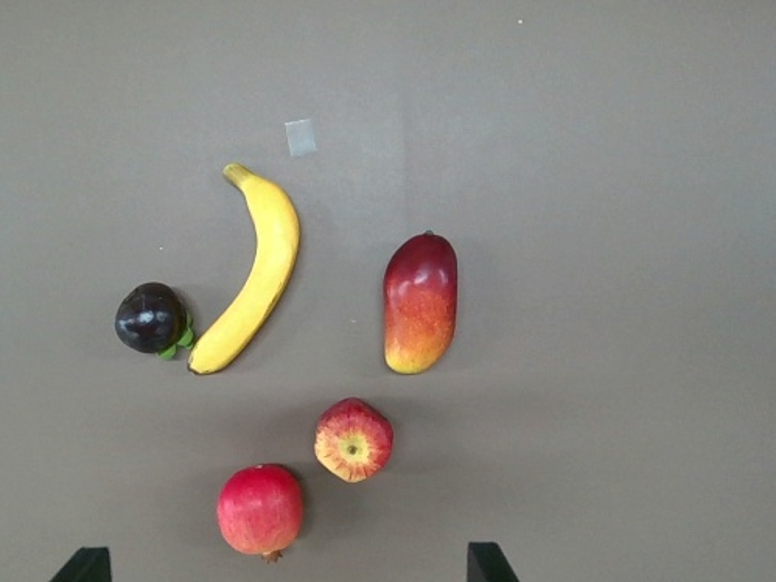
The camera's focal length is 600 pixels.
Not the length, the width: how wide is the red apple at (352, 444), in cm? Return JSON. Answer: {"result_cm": 6.7}
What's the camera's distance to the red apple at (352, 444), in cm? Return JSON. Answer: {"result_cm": 51.4}
